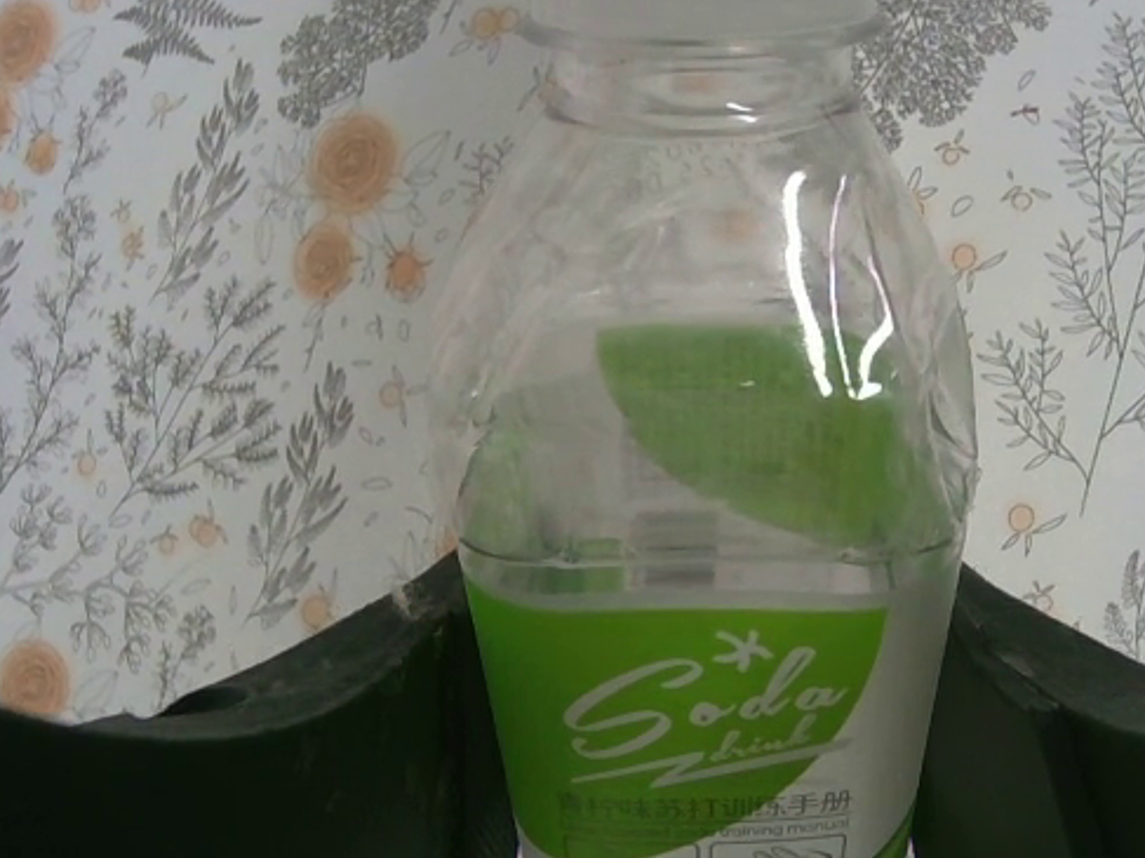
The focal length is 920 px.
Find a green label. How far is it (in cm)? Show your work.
Location: (673, 718)
Edges: (496, 723), (843, 743)
Apparent size = sqrt((843 - 496)**2 + (743 - 723)**2) = 348 px
Physical size ~ 3.7 cm
Distance from the camera = focal length * physical size / apparent size = 920 * 3.7 / 348 = 9.8 cm
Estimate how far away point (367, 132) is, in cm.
37.3
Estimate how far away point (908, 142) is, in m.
0.320
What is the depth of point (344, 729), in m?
0.071
